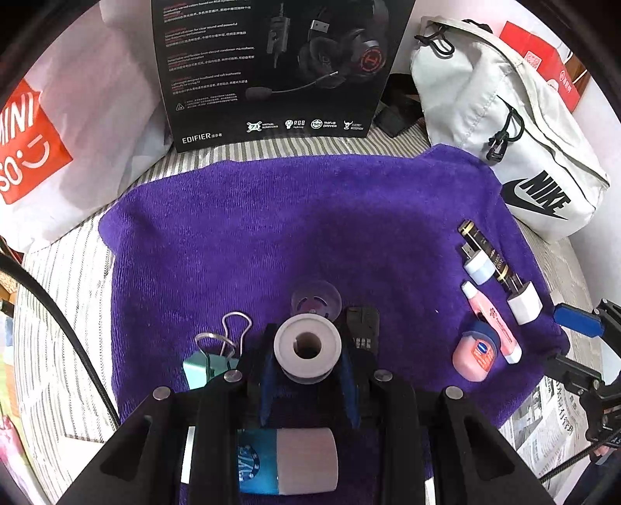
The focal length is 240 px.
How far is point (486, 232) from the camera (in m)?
0.19
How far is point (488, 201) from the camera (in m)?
0.19
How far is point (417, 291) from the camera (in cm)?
15.5
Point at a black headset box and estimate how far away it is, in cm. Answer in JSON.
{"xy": [244, 69], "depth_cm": 13.8}
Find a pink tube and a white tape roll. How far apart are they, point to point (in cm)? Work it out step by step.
Pink tube: at (479, 302), depth ≈ 14.6 cm
White tape roll: at (307, 342), depth ≈ 10.3 cm
Offset in the image plane ≈ 13.2 cm
Depth offset = 14.6 − 10.3 = 4.3 cm
Total distance = √(offset in the image plane² + depth offset²) = √(13.2² + 4.3²) = 13.9 cm
